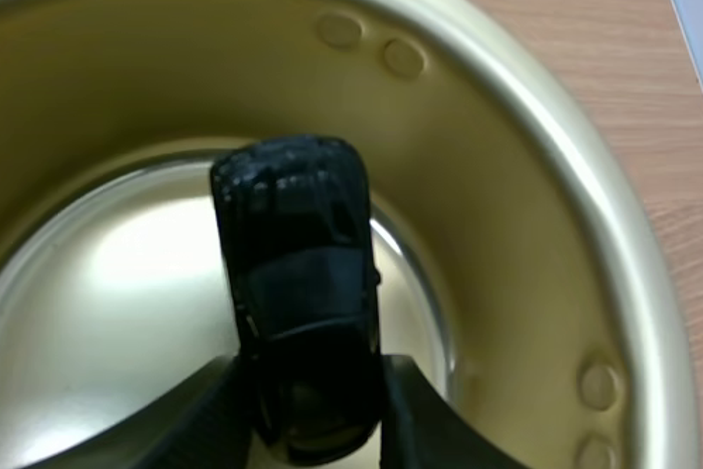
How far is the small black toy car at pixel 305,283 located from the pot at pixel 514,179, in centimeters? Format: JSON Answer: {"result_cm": 5.3}
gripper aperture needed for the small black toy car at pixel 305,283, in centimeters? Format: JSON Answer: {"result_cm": 2.6}
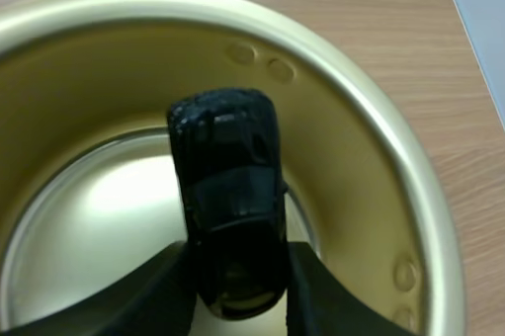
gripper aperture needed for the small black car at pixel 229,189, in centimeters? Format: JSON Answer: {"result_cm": 2.6}
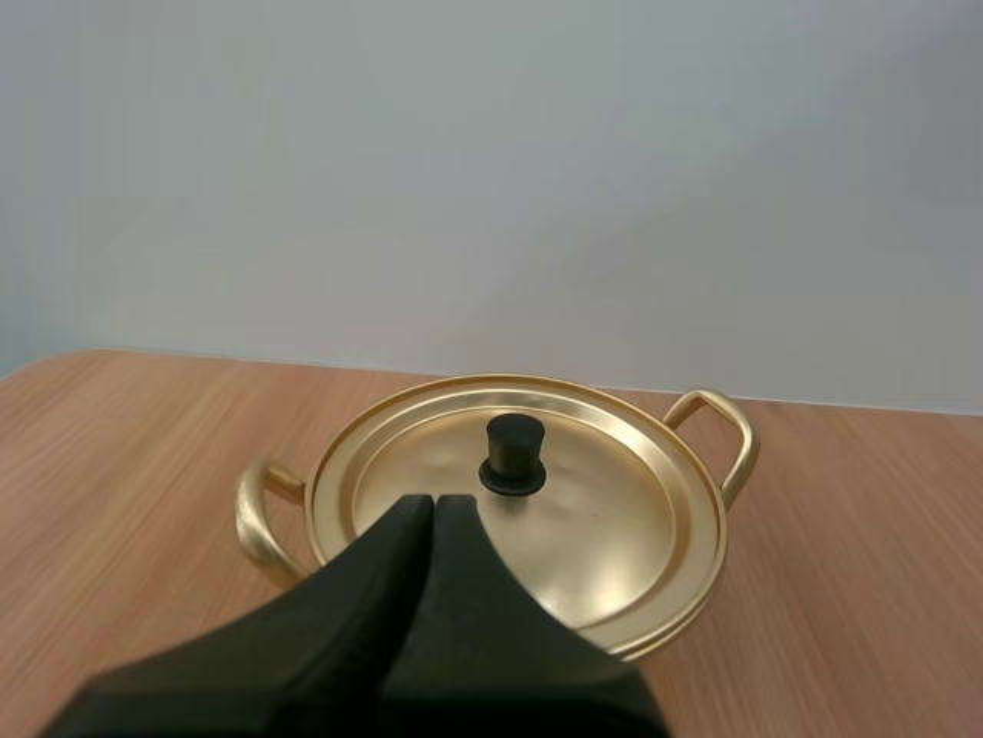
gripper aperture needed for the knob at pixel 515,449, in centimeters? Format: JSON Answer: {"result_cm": 1.9}
